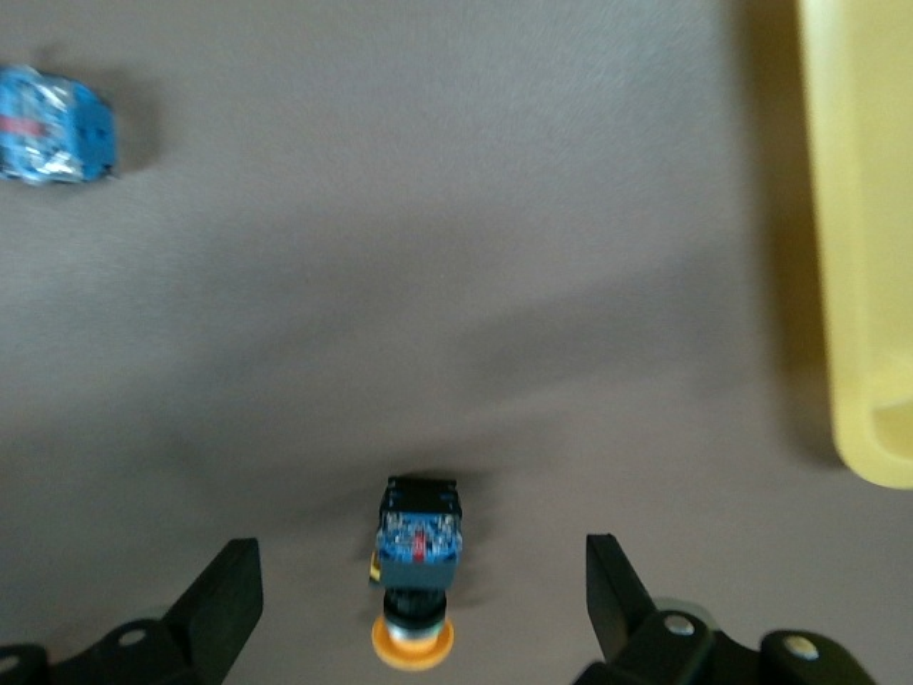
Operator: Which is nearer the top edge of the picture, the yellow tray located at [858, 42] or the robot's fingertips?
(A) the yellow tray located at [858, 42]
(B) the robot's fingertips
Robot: A
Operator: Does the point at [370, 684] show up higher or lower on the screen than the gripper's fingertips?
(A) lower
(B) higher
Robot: A
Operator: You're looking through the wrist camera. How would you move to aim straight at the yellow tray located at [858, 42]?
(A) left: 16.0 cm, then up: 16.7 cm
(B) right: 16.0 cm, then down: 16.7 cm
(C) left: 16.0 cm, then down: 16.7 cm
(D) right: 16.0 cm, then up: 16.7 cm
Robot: D
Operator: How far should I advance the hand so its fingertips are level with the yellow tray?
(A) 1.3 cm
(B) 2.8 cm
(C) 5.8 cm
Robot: C
